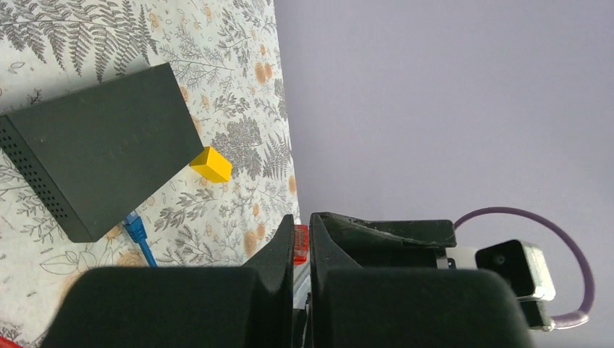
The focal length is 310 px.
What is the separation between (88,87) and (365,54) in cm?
57.3

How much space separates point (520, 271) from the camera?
0.223 m

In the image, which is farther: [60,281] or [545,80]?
[545,80]

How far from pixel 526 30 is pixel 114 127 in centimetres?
71.5

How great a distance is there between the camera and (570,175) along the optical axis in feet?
2.000

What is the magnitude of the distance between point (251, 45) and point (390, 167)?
391 millimetres

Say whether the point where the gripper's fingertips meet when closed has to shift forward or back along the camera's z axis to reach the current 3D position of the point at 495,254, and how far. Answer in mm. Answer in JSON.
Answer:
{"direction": "forward", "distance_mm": 95}

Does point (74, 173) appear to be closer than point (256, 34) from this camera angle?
Yes

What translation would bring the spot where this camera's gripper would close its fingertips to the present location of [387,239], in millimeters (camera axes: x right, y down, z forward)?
(61, 28, 83)

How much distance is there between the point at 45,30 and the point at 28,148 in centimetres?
10.0

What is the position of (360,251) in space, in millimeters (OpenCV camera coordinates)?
(42, 60, 254)

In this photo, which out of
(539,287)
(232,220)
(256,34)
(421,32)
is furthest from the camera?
(421,32)

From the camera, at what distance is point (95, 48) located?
0.266m

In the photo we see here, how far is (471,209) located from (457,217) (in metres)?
0.034

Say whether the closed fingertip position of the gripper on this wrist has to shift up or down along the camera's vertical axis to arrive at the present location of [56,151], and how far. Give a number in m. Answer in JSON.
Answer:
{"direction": "up", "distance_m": 0.036}

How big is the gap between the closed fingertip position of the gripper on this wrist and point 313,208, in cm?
62.9

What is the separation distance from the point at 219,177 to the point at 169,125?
0.342 feet

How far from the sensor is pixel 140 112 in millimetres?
273

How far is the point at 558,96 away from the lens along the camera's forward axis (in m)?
0.596

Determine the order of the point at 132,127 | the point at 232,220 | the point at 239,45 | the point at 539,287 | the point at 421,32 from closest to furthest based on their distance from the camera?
the point at 539,287 → the point at 132,127 → the point at 232,220 → the point at 239,45 → the point at 421,32

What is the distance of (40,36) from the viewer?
0.226 meters

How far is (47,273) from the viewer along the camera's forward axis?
21.7 cm

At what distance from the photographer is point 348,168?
0.736m

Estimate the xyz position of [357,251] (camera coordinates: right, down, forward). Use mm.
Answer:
(40, 60, 253)

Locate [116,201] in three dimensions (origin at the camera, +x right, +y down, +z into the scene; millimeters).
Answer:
(-152, 19, 244)

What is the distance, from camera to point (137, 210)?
0.963ft

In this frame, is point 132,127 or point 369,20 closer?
point 132,127
